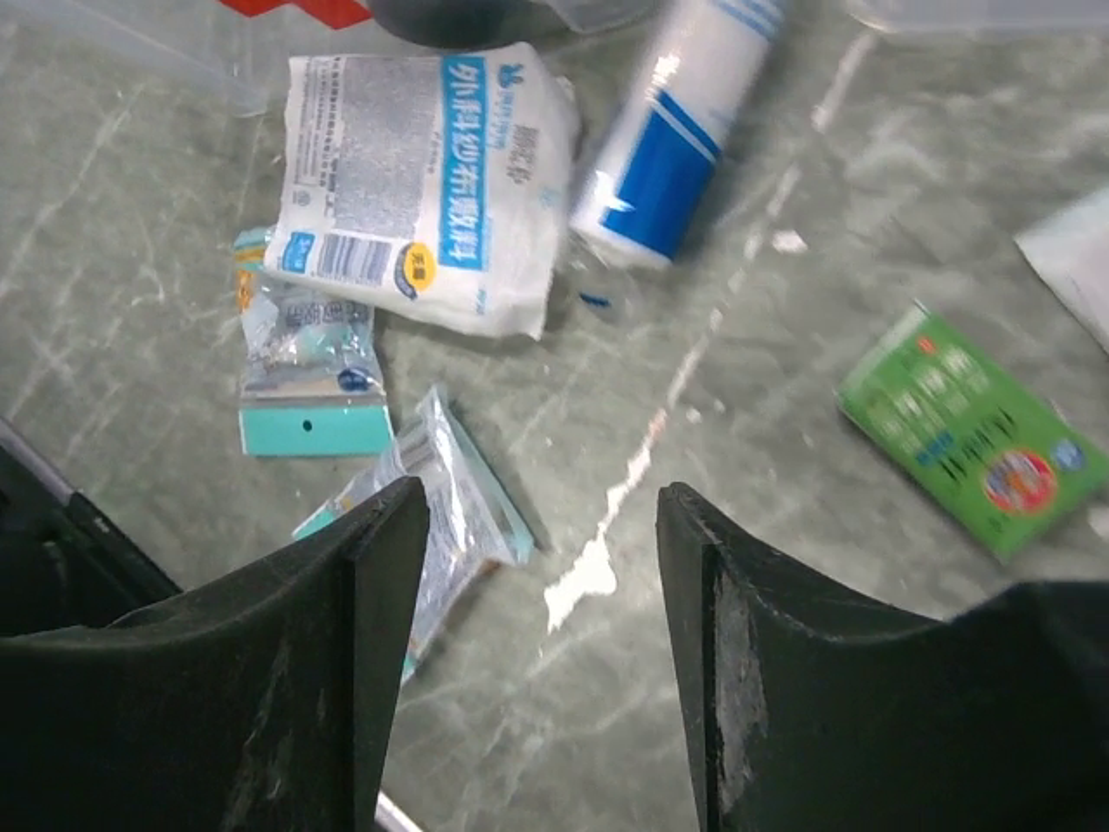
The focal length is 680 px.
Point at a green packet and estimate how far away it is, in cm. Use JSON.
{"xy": [988, 449], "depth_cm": 16.7}
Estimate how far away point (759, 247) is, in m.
0.209
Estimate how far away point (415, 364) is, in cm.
26.3
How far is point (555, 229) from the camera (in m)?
0.223
